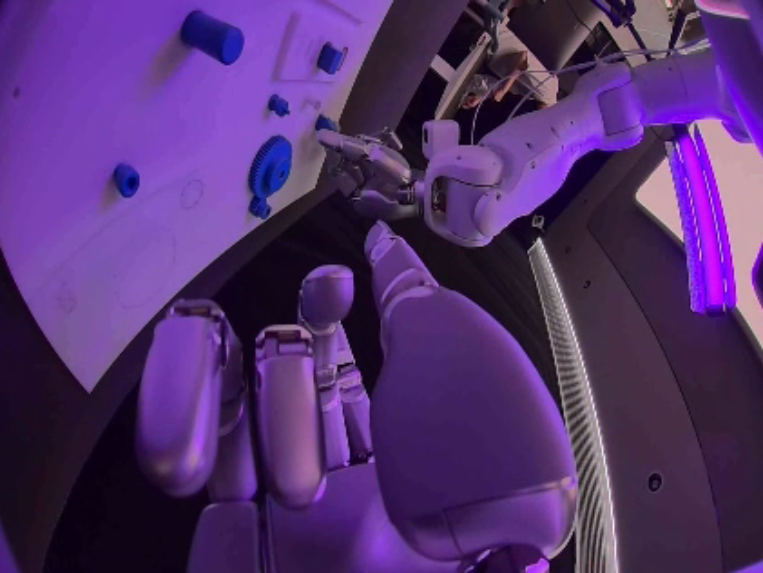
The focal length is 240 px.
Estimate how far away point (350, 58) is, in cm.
23.0
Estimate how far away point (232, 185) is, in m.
0.198
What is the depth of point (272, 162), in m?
0.219
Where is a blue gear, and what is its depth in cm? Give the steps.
Pixel: (270, 165)
Edge pixels: (250, 208), (285, 139)
Size in pixels = sqrt((285 - 250)**2 + (208 - 139)**2) = 77 px
Real size ~ 7.5 cm
Depth = focal length * real size / size in pixels = 240 * 7.5 / 77 = 23.4 cm
